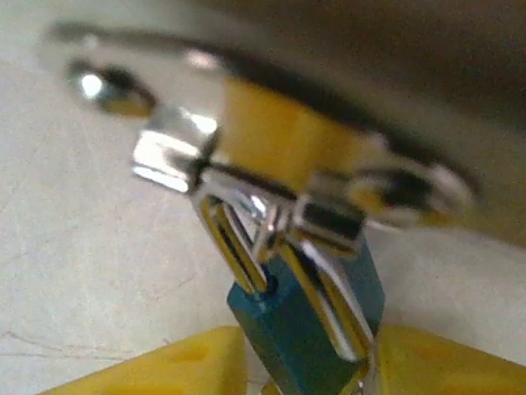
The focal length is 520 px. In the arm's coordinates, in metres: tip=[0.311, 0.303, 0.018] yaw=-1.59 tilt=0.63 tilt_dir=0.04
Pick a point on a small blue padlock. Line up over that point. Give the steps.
Small blue padlock: pixel (305, 334)
Spot straight below the gripper: (309, 352)
Offset right in the picture ≈ 0.000 m
Offset up in the picture ≈ 0.004 m
Picture right, in the arm's axes = (cos(yaw), sin(yaw)) = (cos(-1.59), sin(-1.59)) = (-0.019, -1.000)
Picture up, in the arm's axes = (-sin(yaw), cos(yaw)) = (1.000, -0.019)
Move = offset right · picture right + offset up · picture up = 0.000 · (-0.019, -1.000) + 0.004 · (1.000, -0.019) = (0.004, 0.000) m
New position = tip + move = (0.311, 0.303) + (0.004, 0.000) = (0.315, 0.303) m
Distance to move = √(0.004² + 0.000²) = 0.004 m
Lined up before moving (within 0.02 m)? 0.004 < 0.02, so yes
